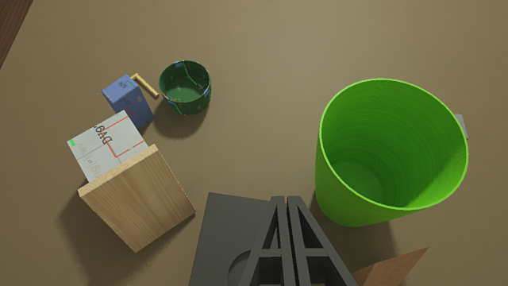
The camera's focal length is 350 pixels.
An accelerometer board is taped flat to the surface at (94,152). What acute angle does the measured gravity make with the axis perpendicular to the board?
0 degrees
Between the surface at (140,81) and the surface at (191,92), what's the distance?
6 centimetres
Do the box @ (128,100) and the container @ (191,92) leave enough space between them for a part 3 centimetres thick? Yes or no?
No
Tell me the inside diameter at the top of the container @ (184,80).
5 centimetres
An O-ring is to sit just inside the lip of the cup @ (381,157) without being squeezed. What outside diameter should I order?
10 centimetres
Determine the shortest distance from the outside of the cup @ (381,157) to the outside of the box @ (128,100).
18 centimetres
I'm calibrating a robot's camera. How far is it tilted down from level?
64 degrees
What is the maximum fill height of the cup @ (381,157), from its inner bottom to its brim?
12 centimetres
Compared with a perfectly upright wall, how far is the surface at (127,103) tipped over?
0 degrees
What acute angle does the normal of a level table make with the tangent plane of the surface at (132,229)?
23 degrees
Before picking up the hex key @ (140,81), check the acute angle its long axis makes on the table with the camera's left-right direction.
44 degrees
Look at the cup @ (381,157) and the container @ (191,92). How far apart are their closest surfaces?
14 centimetres
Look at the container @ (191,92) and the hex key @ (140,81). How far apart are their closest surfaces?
1 centimetre
